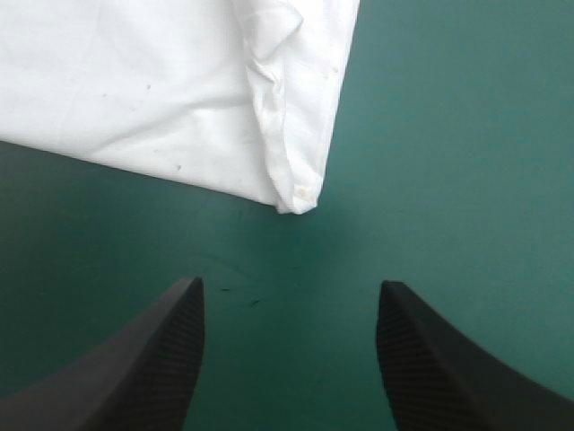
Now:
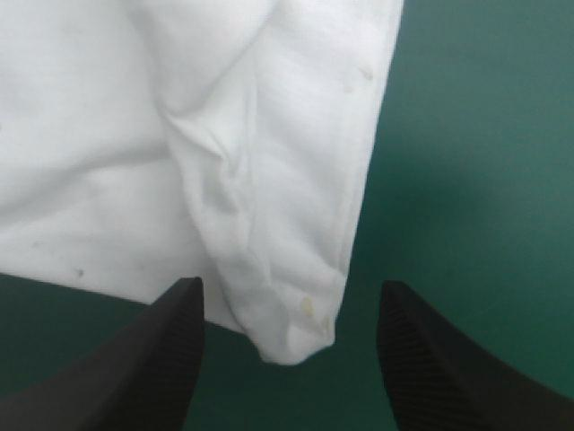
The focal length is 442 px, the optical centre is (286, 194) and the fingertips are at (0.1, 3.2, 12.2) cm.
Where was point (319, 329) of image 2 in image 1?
[308, 200]
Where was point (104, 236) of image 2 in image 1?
[196, 145]
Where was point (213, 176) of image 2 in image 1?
[268, 95]
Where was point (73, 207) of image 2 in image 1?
[181, 130]
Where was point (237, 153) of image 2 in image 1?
[280, 82]
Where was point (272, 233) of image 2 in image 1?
[286, 152]
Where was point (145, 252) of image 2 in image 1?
[218, 155]
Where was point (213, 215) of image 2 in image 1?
[266, 113]
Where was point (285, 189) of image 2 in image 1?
[294, 128]
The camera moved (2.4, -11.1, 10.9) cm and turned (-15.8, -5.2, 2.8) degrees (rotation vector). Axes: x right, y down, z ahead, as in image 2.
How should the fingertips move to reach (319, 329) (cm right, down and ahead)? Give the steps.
Match in image 1: (308, 200)
Lens distortion: small
Corrected for the turn = (308, 200) rotated by (15.8, 5.2, -2.8) degrees = (347, 73)
Parallax in y = 73 - 329 = -256 px
Pixels from centre = 73 - 194 = -121 px
Depth = (focal length × move down - pixels from centre × move ahead) / parallax = (442 × (-11.1) - (-121) × 10.9) / (-256) = (-4906.2 - (-1318.9)) / (-256) = -3587.3 / (-256) = 14.0 cm
Right of the camera = (x - centre x) × depth / focal length = (319 - 286) × 14.0 / 442 = 1.0 cm
Down from the camera = (y - centre y) × depth / focal length = (329 - 194) × 14.0 / 442 = 4.3 cm
From the fingertips = (right, down, depth) - fingertips = (1.0, 4.3, 14.0) - (0.1, 3.2, 12.2) = (0.9, 1.1, 1.8) cm
If I closed now, would that point be between the fingertips? maybe
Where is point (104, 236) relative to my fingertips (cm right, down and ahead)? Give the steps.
Match in image 1: (196, 145)
Lens distortion: small
Corrected for the turn = (196, 145) rotated by (15.8, 5.2, -2.8) degrees = (227, 20)
Parallax in y = 20 - 236 = -216 px
Pixels from centre = 20 - 194 = -174 px
Depth = (focal length × move down - pixels from centre × move ahead) / parallax = (442 × (-11.1) - (-174) × 10.9) / (-216) = (-4906.2 - (-1896.6)) / (-216) = -3009.6 / (-216) = 13.9 cm
Right of the camera = (x - centre x) × depth / focal length = (104 - 286) × 13.9 / 442 = -5.7 cm
Down from the camera = (y - centre y) × depth / focal length = (236 - 194) × 13.9 / 442 = 1.3 cm
From the fingertips = (right, down, depth) - fingertips = (-5.7, 1.3, 13.9) - (0.1, 3.2, 12.2) = (-5.8, -1.9, 1.7) cm
If I closed now, would that point be between the fingertips? no
